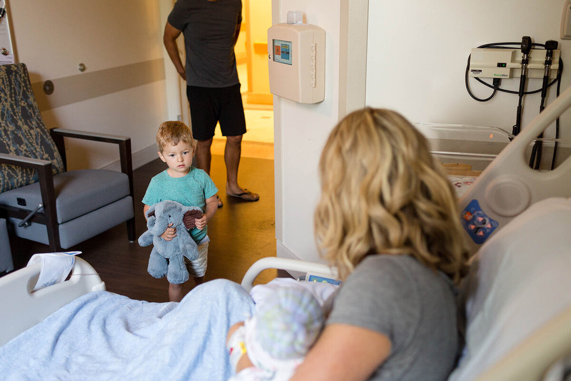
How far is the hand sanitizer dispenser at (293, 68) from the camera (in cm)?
237.5
